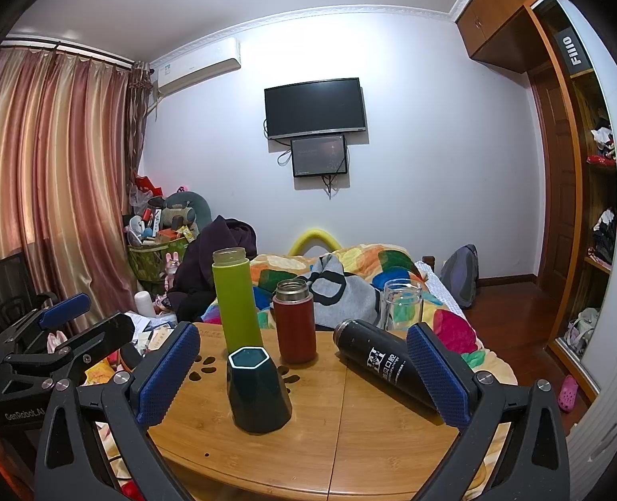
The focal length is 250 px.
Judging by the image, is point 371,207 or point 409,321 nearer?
point 409,321

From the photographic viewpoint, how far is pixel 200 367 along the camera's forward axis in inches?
13.72

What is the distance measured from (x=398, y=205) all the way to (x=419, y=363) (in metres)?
1.842

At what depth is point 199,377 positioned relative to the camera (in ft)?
1.067

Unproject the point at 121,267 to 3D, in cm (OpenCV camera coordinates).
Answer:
(-150.6, 13.1, 156.7)

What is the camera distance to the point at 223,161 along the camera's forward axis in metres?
1.894

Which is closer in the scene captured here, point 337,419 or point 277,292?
point 337,419

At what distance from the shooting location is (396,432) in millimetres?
209

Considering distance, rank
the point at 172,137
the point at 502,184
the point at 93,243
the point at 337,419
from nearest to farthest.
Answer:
the point at 337,419, the point at 93,243, the point at 502,184, the point at 172,137

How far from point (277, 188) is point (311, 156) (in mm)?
375

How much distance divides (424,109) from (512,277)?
170.0 cm

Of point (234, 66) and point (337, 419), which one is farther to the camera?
point (234, 66)

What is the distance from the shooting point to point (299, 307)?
0.345m

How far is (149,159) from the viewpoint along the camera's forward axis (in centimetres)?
198.1

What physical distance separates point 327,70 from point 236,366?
6.781 ft

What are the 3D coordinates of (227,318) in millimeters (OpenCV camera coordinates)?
(-131, 111, 377)

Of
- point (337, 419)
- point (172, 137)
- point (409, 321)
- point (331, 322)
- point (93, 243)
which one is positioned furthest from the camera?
point (172, 137)

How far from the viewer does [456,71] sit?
1380 millimetres

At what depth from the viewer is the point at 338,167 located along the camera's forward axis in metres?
1.720

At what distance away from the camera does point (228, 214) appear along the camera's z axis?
2.006m

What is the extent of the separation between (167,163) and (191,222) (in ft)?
2.383

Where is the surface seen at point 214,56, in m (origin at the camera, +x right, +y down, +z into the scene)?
(-0.783, -1.677, 1.515)

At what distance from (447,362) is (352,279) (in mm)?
688
